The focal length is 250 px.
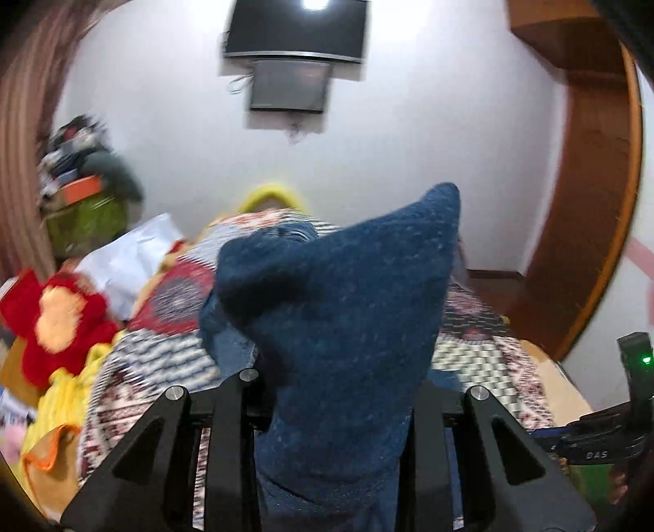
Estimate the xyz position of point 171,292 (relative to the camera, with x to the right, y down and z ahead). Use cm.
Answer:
(-31.1, 5.7, 42.8)

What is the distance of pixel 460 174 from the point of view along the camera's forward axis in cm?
139.1

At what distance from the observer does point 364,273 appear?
55 mm

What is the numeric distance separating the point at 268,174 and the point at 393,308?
1392 millimetres

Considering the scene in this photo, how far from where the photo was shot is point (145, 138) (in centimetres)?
106.6

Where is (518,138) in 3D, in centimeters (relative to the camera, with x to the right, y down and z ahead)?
(139.0, -91.6, 126.2)

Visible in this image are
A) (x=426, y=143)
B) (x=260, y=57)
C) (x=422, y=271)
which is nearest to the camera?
(x=422, y=271)

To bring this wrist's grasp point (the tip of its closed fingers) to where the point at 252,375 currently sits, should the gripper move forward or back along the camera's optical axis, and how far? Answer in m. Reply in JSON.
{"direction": "back", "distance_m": 0.056}

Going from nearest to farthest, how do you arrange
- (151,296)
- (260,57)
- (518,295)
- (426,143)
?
(151,296)
(260,57)
(426,143)
(518,295)

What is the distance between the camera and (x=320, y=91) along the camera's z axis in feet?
3.435

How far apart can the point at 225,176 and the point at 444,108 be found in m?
1.344

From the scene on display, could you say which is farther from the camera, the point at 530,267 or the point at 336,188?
the point at 530,267

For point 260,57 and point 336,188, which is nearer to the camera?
point 260,57

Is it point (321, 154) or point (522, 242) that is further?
point (522, 242)

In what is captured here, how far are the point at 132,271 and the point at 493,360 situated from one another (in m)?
0.889

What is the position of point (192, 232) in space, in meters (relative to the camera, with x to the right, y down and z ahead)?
(-0.842, -0.198, 1.402)

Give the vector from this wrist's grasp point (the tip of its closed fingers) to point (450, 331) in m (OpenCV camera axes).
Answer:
(0.225, 0.089, 0.281)

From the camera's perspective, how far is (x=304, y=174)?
132.9cm

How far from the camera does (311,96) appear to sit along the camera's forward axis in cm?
105.5

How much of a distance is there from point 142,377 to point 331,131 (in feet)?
4.366

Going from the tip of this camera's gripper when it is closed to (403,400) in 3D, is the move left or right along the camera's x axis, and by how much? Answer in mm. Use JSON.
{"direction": "right", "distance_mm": 20}

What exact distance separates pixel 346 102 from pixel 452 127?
0.669 meters

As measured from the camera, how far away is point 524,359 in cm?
33.8

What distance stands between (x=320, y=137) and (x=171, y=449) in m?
1.396

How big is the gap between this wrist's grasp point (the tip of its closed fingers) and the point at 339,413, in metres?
0.076

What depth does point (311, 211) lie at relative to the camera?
1441 mm

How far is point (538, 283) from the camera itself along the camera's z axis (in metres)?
1.551
